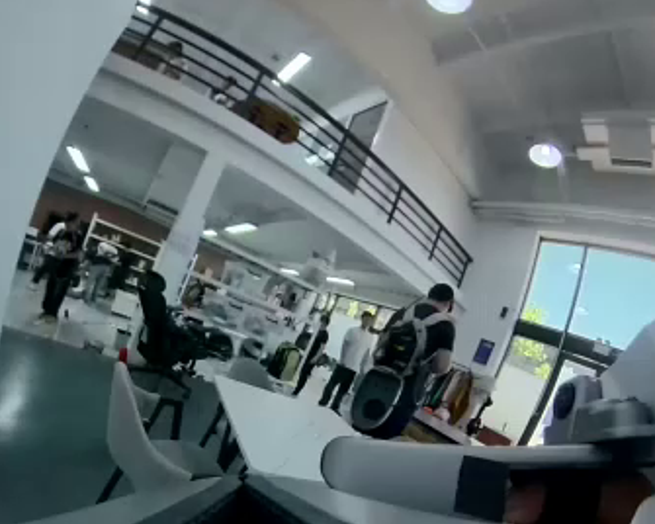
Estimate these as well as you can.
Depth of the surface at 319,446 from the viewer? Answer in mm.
958 mm
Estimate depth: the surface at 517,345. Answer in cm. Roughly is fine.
523 cm
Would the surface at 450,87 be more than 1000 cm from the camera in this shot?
No
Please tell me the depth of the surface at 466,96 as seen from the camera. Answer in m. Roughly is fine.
4.72 m
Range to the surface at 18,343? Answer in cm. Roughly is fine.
167 cm
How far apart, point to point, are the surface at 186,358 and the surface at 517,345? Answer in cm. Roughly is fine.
566 cm
